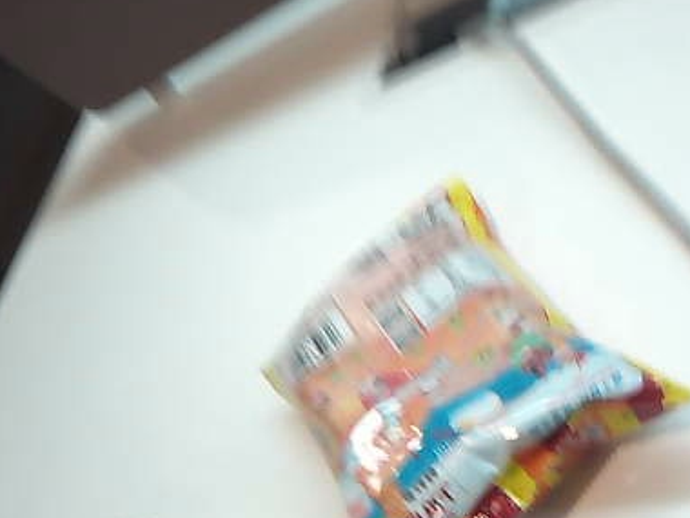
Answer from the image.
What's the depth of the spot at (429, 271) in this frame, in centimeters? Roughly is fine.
It's about 35 centimeters away.
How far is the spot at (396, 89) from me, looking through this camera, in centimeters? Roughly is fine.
That's 55 centimeters.
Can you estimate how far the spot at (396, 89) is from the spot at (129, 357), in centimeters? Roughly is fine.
roughly 27 centimeters
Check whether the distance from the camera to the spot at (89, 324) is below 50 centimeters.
no
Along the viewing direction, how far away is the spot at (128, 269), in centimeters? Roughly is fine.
The spot at (128, 269) sits about 70 centimeters away.
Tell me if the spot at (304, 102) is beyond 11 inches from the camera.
yes
